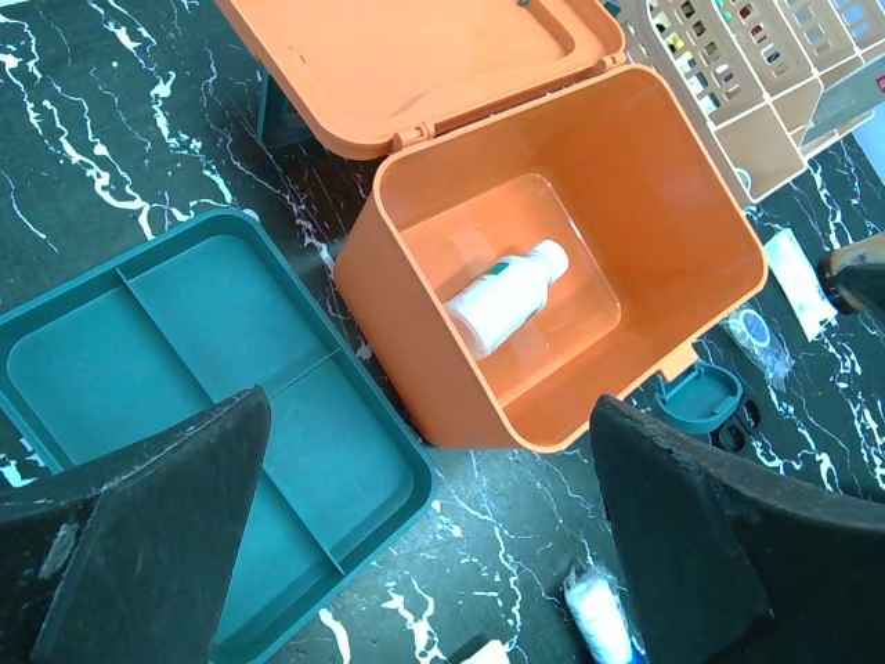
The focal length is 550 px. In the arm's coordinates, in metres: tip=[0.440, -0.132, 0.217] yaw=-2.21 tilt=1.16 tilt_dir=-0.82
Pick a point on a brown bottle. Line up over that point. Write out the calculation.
Brown bottle: pixel (849, 270)
Where the gripper would land: (303, 443)
Error right in the image ≈ 0.300 m
Error up in the image ≈ 0.105 m
Image right, in the arm's axes = (cos(yaw), sin(yaw)) = (cos(-2.21), sin(-2.21)) = (-0.597, -0.803)
Image up, in the arm's axes = (-sin(yaw), cos(yaw)) = (0.803, -0.597)
Move = error right × image right + error up × image up = 0.300 × (-0.597, -0.803) + 0.105 × (0.803, -0.597) = (-0.095, -0.304) m
New position = tip + move = (0.440, -0.132) + (-0.095, -0.304) = (0.345, -0.436) m
Length of the move = √((-0.095)² + (-0.304)²) = 0.318 m
Lined up already (within 0.02 m)? 0.318 ≥ 0.02, so no
